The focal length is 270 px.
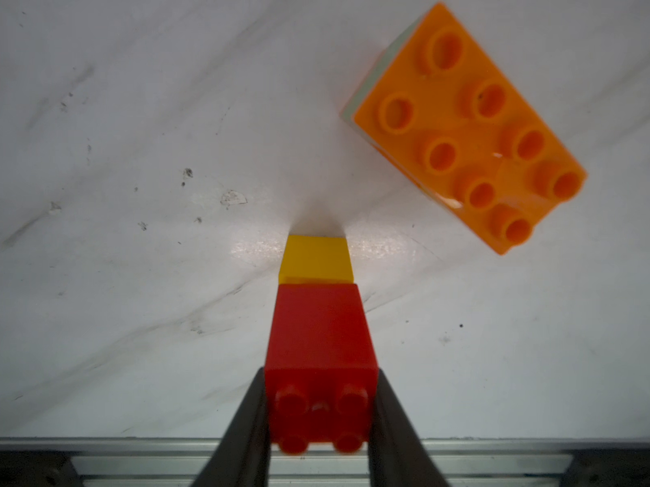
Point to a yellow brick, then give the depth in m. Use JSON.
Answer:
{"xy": [317, 262], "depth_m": 0.121}

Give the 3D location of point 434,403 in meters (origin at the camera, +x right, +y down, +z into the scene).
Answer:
(0.078, 0.107, 0.201)

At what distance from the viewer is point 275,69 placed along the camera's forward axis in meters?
0.116

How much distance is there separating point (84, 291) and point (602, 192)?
0.288m

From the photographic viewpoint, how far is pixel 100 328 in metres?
0.166

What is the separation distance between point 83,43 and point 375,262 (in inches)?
6.45

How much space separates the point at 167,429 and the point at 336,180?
21.1 centimetres

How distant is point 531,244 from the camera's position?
6.05 inches

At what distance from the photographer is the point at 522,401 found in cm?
20.3

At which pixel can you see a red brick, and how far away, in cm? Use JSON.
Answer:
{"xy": [321, 333], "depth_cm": 8.4}

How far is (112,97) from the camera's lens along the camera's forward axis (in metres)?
0.118

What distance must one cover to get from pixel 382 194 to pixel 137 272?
14.1 cm

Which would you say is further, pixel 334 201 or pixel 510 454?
pixel 510 454

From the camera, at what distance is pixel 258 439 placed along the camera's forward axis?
0.071 metres

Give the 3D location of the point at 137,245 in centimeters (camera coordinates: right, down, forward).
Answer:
(-10.2, 0.1, 14.6)

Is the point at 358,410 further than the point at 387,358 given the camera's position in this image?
No

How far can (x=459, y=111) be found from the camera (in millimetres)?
70

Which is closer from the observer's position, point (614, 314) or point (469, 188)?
point (469, 188)

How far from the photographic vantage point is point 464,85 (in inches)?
2.67
